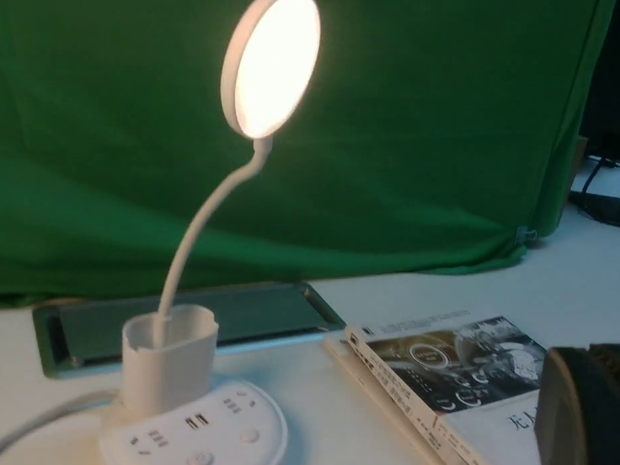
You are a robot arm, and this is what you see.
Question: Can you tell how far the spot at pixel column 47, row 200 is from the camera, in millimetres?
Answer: 579

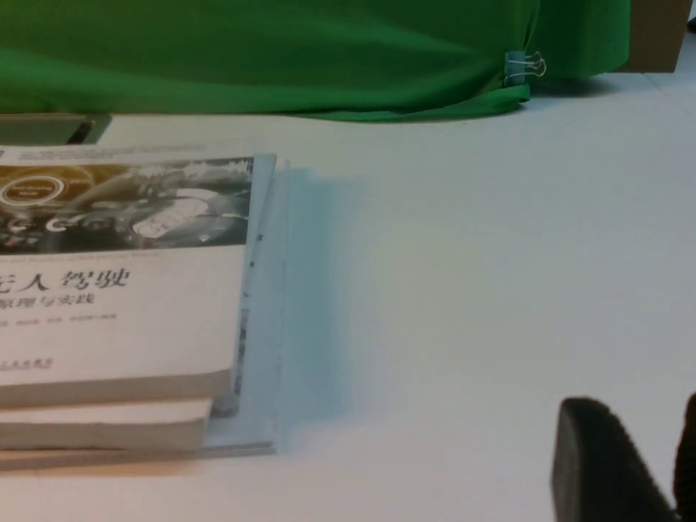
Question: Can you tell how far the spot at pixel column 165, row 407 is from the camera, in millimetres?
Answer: 105

